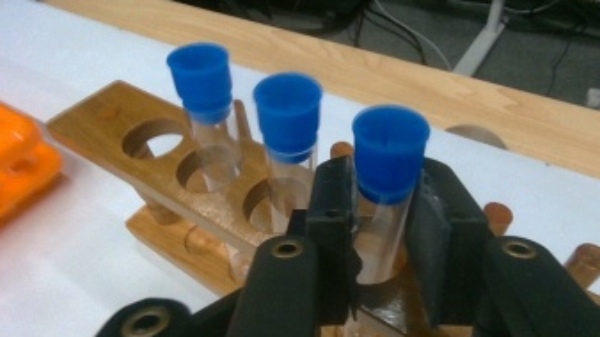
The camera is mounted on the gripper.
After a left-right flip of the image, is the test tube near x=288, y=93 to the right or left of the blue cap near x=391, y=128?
right
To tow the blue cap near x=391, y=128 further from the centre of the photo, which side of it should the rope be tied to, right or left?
right
